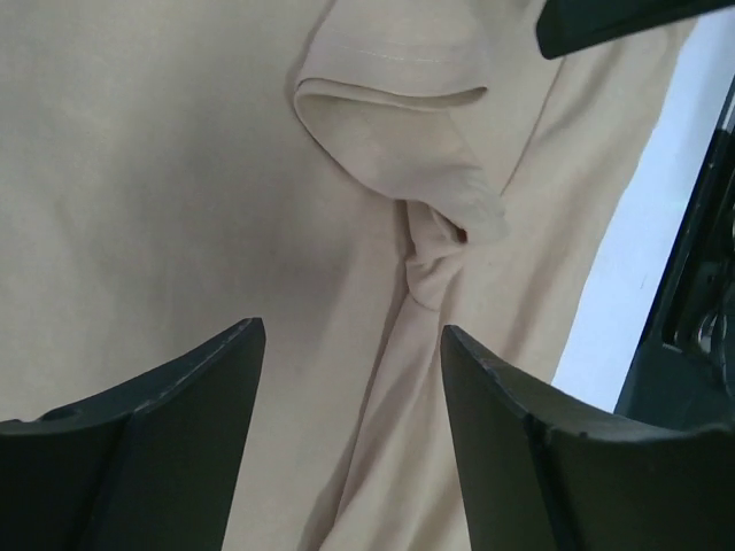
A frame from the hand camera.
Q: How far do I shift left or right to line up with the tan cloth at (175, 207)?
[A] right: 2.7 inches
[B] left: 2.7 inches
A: [B] left: 2.7 inches
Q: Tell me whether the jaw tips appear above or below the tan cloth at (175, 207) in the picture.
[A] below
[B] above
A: [A] below
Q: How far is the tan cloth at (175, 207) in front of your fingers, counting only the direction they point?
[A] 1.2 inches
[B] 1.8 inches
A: [B] 1.8 inches
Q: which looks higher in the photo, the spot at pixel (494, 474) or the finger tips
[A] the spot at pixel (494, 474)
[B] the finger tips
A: [B] the finger tips
